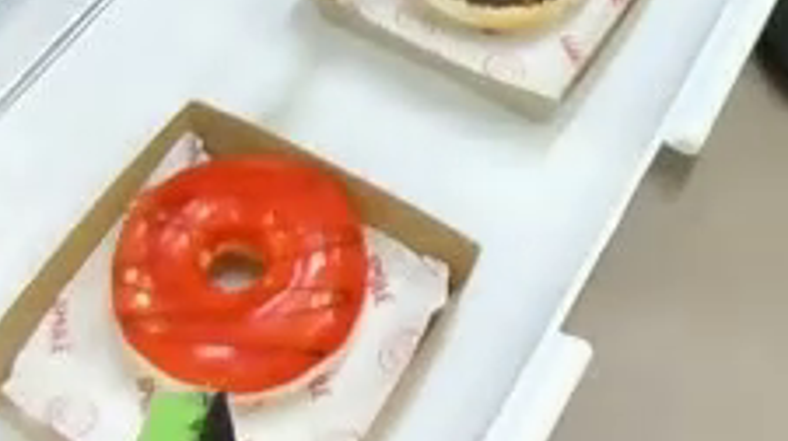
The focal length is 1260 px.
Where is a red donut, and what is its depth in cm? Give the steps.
Location: (239, 264)
Opposite edges: (113, 276), (365, 276)
Apparent size = 365 − 113 = 252 px
Actual size ≈ 9.1 cm
Depth = focal length × actual size ÷ apparent size = 1260 × 9.1 ÷ 252 = 45.5 cm
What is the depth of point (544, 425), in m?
0.433
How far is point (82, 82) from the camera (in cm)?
51.7
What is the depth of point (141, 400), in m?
0.433
